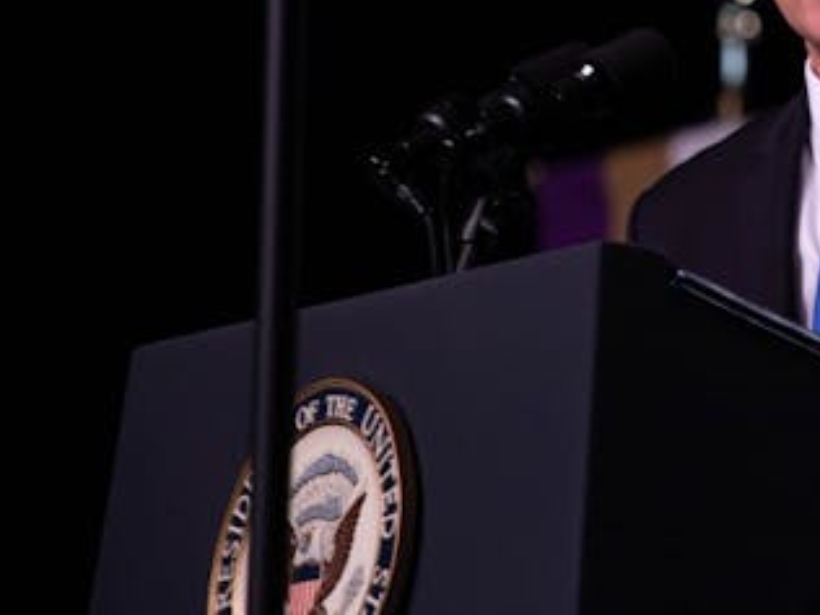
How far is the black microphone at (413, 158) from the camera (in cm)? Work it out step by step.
Opposite edges: (376, 184), (475, 101)
Actual span across the line of sight ≈ 9.0 cm
Span in pixels = √((475 - 376)² + (184 - 101)²) = 129 px
Focal length ≈ 13510 px
Distance from the camera = focal length × actual span / span in pixels = 13510 × 9.0 / 129 = 942.6 cm
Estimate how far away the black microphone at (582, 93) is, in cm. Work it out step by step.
Opposite edges: (464, 138), (671, 43)
Actual span across the line of sight ≈ 15.9 cm
Span in pixels = √((671 - 464)² + (138 - 43)²) = 228 px
Distance from the camera = focal length × actual span / span in pixels = 13510 × 15.9 / 228 = 942.1 cm
